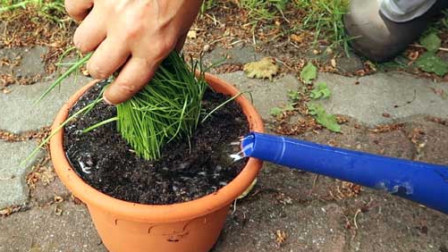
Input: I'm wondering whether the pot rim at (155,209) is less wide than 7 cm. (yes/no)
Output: No.
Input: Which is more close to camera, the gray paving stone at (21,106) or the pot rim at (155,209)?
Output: pot rim
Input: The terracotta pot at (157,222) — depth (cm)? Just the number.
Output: 66.9
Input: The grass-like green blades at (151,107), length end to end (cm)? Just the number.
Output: 17.3
